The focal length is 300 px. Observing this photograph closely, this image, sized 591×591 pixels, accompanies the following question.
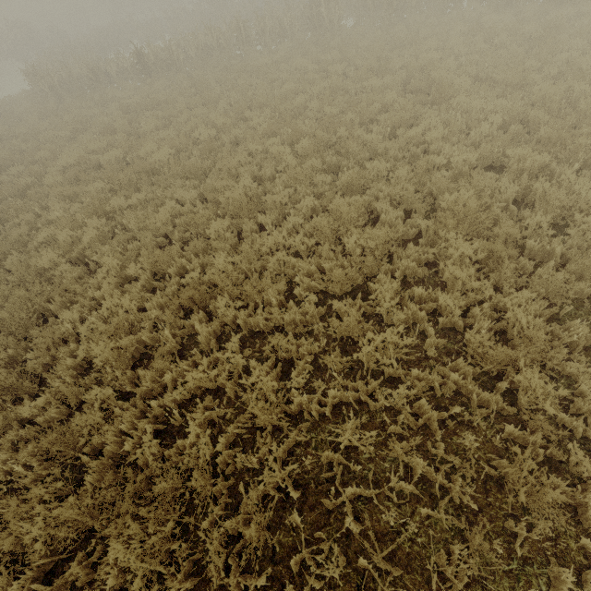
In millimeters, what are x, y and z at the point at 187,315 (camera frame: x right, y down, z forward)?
(-2085, 385, 5727)

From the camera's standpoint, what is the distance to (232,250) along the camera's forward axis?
248 inches

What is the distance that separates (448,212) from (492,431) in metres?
3.70

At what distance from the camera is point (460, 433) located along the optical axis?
145 inches

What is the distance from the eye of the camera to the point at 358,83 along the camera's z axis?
11.6m

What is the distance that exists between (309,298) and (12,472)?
4837 mm

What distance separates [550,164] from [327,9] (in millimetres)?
16184

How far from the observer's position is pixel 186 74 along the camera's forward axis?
1739cm

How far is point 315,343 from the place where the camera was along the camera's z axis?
4.69 meters

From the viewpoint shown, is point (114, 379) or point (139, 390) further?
point (114, 379)

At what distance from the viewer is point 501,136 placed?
7113 mm

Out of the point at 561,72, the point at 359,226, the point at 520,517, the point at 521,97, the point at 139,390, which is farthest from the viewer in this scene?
the point at 561,72

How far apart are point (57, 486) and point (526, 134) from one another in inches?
439

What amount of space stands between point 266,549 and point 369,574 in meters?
1.12

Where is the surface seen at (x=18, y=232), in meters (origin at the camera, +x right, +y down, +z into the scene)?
(-7.51, -1.71, 8.00)

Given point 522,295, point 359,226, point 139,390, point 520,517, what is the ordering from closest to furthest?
point 520,517 < point 522,295 < point 139,390 < point 359,226

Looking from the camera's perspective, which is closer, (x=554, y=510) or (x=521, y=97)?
(x=554, y=510)

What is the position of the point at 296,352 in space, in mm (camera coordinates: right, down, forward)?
(22, 887, 4617)

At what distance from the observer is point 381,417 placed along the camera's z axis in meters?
3.95

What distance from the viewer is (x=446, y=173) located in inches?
257

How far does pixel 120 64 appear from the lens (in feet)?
62.4

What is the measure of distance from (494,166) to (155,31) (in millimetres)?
34375
